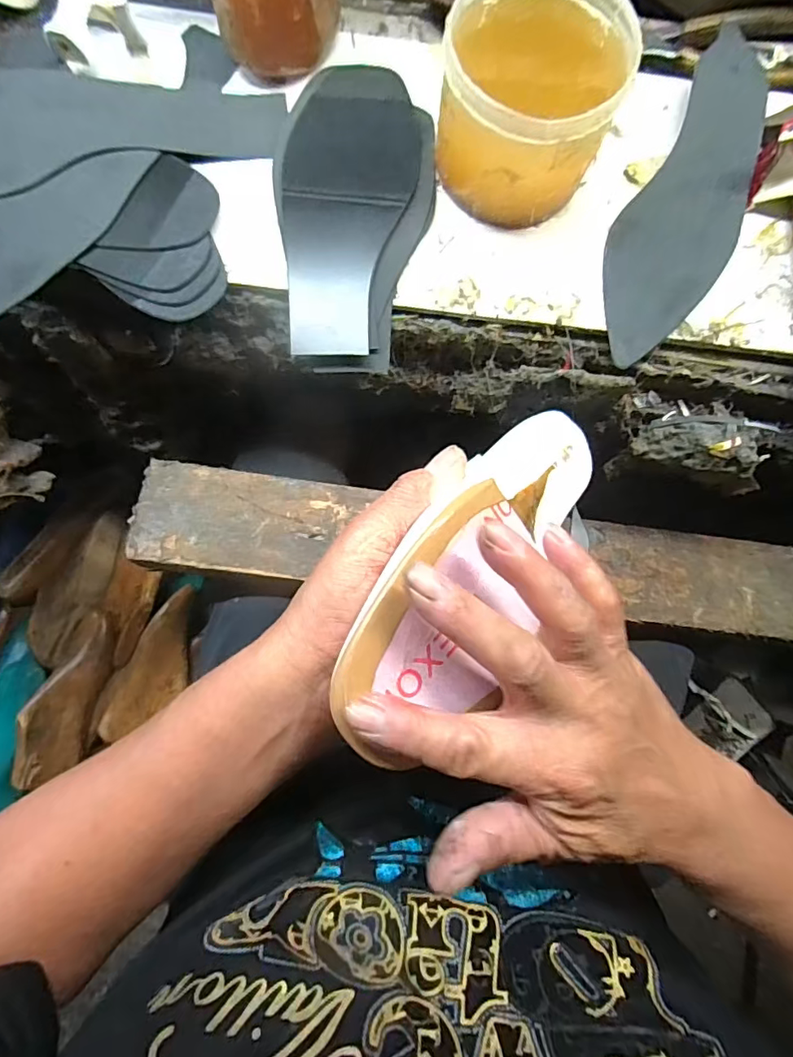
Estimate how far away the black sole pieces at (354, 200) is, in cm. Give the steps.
Edges: (354, 65), (354, 370)
Actual size ≈ 19.7 cm
Size in the image = 370 - 65 = 305 px
Focal length ≈ 510 px
Depth = focal length · actual size / size in the image = 510 · 19.7 / 305 = 32.9 cm
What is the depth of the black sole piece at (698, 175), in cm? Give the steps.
Edges: (764, 70), (612, 358)
Actual size ≈ 21.1 cm
Size in the image = √((764 - 612)² + (358 - 70)²) = 326 px
Depth = focal length · actual size / size in the image = 510 · 21.1 / 326 = 33.0 cm
